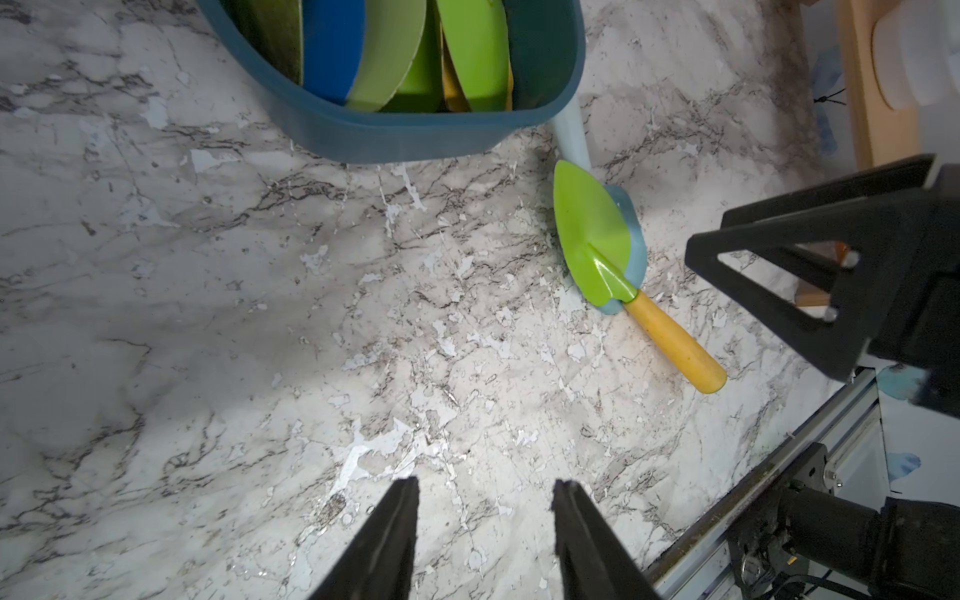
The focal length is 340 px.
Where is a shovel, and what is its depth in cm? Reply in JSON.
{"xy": [598, 228], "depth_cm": 22.5}
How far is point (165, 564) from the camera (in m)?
0.144
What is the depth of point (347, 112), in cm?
11.9
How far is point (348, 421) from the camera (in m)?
0.179
